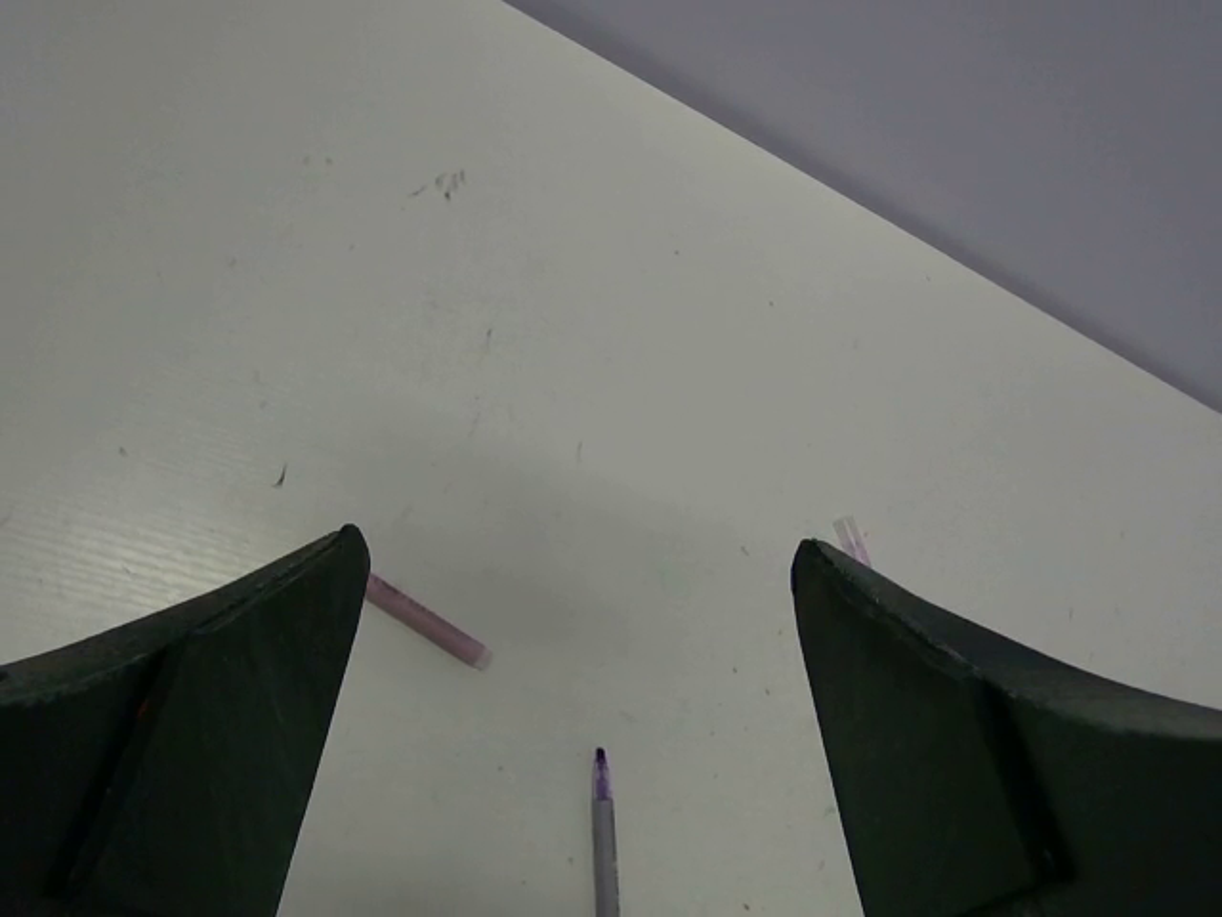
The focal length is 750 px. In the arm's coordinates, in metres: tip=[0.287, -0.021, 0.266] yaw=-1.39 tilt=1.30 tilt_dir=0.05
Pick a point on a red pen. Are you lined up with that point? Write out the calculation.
Red pen: pixel (424, 619)
Where the gripper would land if lowered vertically: (365, 675)
Error right in the image ≈ 0.025 m
Error up in the image ≈ 0.029 m
Image right, in the arm's axes = (cos(yaw), sin(yaw)) = (cos(-1.39), sin(-1.39)) = (0.180, -0.984)
Image up, in the arm's axes = (-sin(yaw), cos(yaw)) = (0.984, 0.180)
Move = error right × image right + error up × image up = 0.025 × (0.180, -0.984) + 0.029 × (0.984, 0.180) = (0.033, -0.019) m
New position = tip + move = (0.287, -0.021) + (0.033, -0.019) = (0.320, -0.040) m
Distance to move = √(0.033² + (-0.019)²) = 0.038 m
Lined up (within 0.02 m)? 0.038 ≥ 0.02, so no
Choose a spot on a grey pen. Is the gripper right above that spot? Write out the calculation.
Grey pen: pixel (606, 831)
Where the gripper would land if lowered vertically: (365, 675)
Error right in the image ≈ 0.130 m
Error up in the image ≈ -0.071 m
Image right, in the arm's axes = (cos(yaw), sin(yaw)) = (cos(-1.39), sin(-1.39)) = (0.180, -0.984)
Image up, in the arm's axes = (-sin(yaw), cos(yaw)) = (0.984, 0.180)
Move = error right × image right + error up × image up = 0.130 × (0.180, -0.984) + (-0.071) × (0.984, 0.180) = (-0.046, -0.141) m
New position = tip + move = (0.287, -0.021) + (-0.046, -0.141) = (0.241, -0.162) m
Distance to move = √((-0.046)² + (-0.141)²) = 0.148 m
Lined up (within 0.02 m)? 0.148 ≥ 0.02, so no
